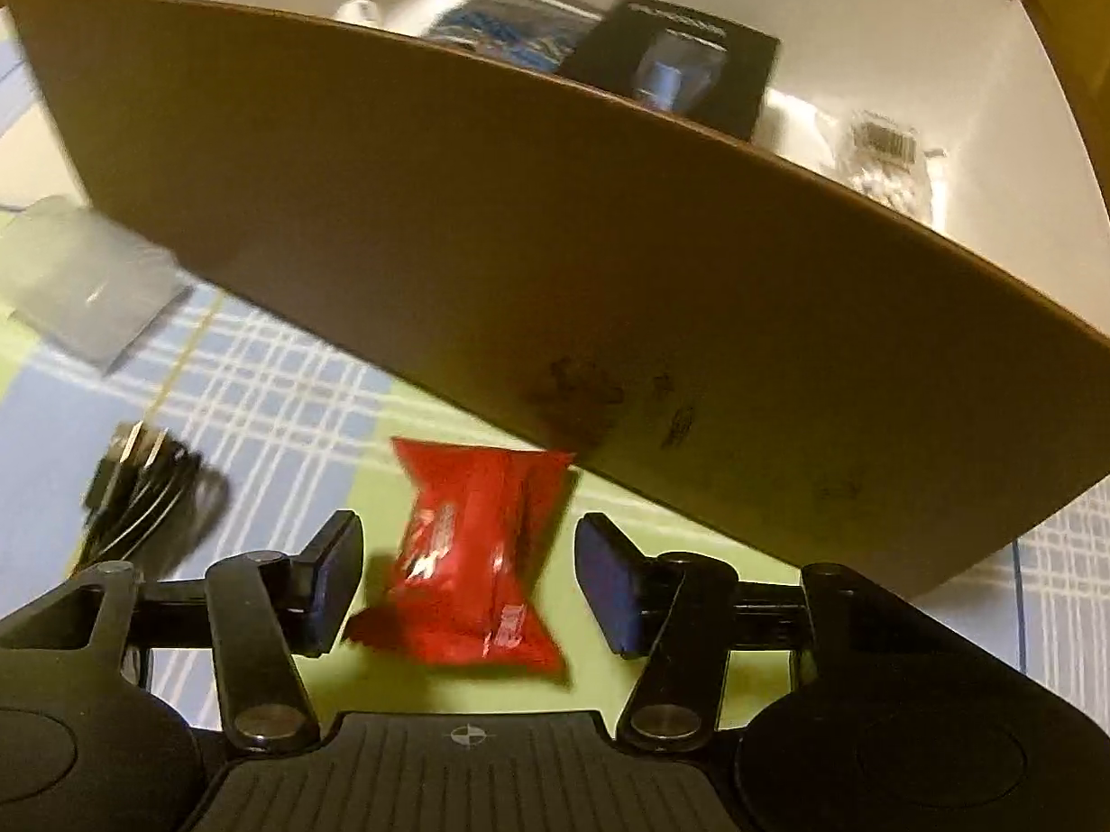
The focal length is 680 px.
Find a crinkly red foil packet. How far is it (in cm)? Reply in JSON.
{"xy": [479, 554], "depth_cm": 13.3}
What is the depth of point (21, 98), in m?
0.334
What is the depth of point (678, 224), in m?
0.108
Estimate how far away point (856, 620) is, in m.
0.074
